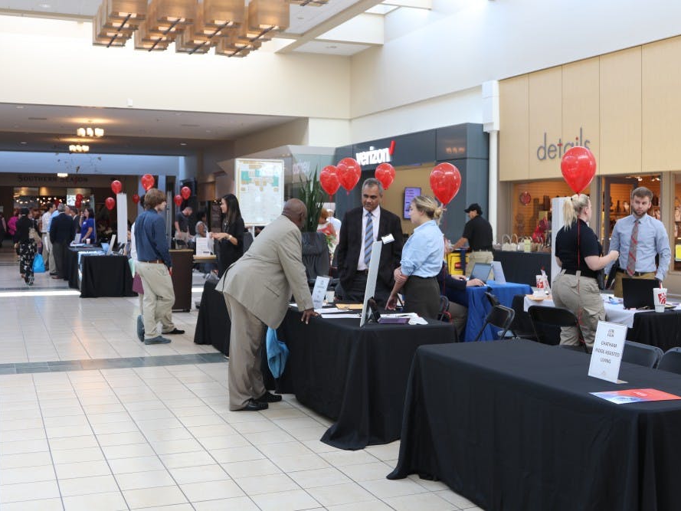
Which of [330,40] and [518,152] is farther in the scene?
[330,40]

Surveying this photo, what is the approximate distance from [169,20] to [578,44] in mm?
6862

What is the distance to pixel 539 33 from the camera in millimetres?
13829

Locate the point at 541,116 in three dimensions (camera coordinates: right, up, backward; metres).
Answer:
(3.57, 2.48, -14.05)

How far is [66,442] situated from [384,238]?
243cm

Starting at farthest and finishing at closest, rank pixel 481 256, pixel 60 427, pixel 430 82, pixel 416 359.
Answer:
pixel 430 82
pixel 481 256
pixel 60 427
pixel 416 359

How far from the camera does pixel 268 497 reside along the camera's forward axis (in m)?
3.76

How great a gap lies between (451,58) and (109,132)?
12880 mm

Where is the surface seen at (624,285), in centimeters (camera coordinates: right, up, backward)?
(208, -22, -579)

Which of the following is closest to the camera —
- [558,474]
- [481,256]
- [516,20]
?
[558,474]

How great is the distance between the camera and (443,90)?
16678 mm

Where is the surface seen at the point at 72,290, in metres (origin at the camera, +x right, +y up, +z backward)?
(-4.70, -0.62, -13.90)

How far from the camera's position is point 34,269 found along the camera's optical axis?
59.0 feet

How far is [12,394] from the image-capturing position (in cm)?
590

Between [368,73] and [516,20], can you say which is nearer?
[516,20]

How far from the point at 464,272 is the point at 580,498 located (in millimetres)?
10363

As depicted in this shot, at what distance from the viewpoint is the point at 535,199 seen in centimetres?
1463

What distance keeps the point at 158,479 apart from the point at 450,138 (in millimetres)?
12711

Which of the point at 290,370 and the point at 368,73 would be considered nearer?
the point at 290,370

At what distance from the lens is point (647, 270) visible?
6.84 metres

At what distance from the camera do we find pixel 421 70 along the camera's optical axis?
17.5 m

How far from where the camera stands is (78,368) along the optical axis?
692 cm

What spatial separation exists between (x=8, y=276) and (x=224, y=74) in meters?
7.08
